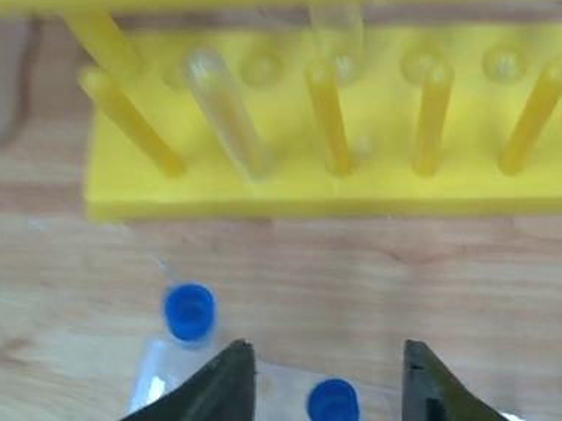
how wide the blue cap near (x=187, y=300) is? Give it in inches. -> 0.5 inches.
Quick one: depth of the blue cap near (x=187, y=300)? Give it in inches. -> 6.3 inches.
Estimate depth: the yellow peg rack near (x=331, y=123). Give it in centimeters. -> 19.9 centimeters.
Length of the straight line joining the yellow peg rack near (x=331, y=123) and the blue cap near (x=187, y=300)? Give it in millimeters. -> 75 millimeters.
